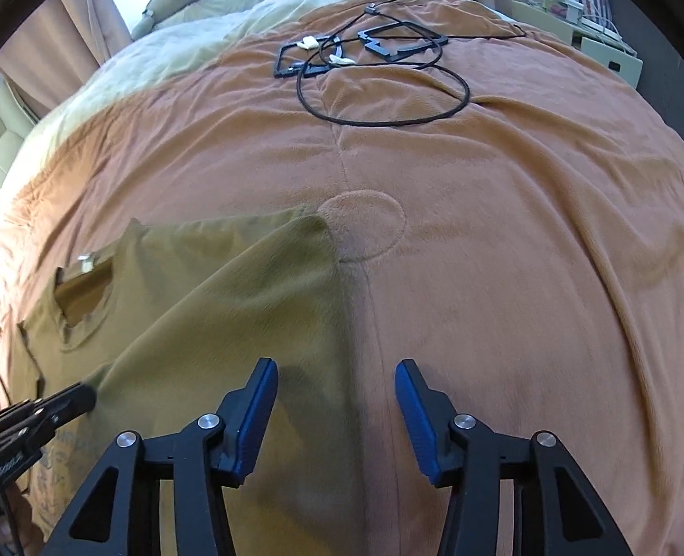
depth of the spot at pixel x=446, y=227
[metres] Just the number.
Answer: 0.163
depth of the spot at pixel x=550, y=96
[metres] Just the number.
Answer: 0.200
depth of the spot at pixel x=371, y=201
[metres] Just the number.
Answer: 0.186
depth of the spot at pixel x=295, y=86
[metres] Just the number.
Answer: 0.286
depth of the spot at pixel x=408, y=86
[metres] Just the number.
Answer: 0.236
